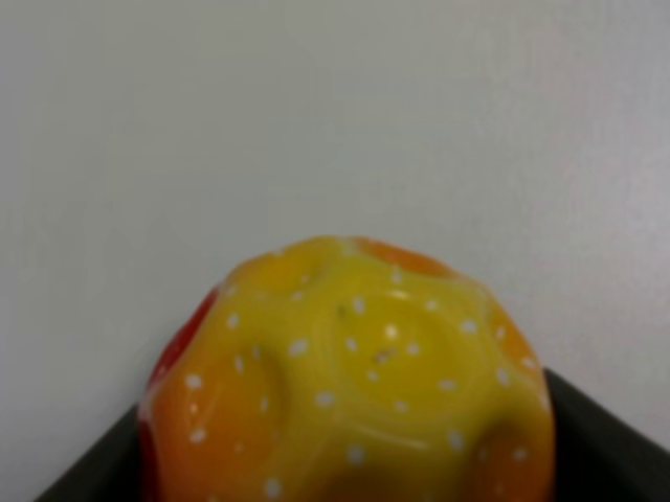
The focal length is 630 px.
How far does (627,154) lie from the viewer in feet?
0.465

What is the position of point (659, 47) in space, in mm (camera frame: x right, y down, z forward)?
(74, -45, 146)

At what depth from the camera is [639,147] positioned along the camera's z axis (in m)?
0.142

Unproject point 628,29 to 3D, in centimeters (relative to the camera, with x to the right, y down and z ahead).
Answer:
(6.8, -5.0, 14.7)

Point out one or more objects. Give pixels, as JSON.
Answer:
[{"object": "ball", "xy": [344, 366]}]

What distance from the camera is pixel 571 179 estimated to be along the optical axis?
0.142m

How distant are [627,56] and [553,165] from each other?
3.1 cm

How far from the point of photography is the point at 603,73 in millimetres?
146

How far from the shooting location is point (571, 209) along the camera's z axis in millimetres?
140

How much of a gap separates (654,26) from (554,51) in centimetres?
2.3

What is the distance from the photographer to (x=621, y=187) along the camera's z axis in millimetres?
141

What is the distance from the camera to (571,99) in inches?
5.71

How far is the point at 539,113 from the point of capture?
0.476 feet

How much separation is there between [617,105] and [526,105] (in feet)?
0.065
